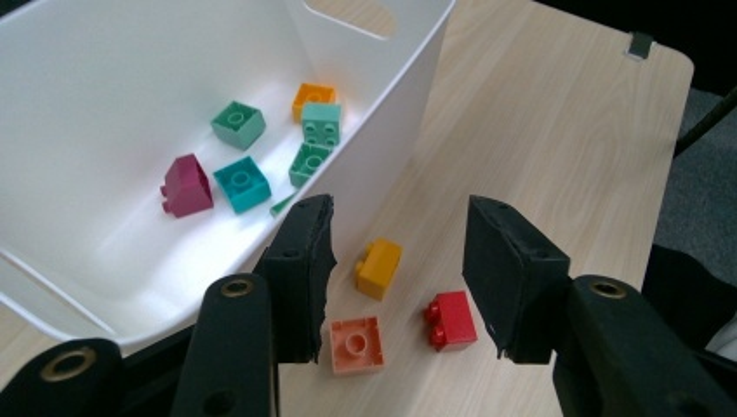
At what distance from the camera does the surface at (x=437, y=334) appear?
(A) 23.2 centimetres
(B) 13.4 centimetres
(A)
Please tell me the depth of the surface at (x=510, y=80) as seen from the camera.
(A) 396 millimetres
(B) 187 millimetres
(A)
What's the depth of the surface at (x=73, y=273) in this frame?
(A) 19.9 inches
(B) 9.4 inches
(B)
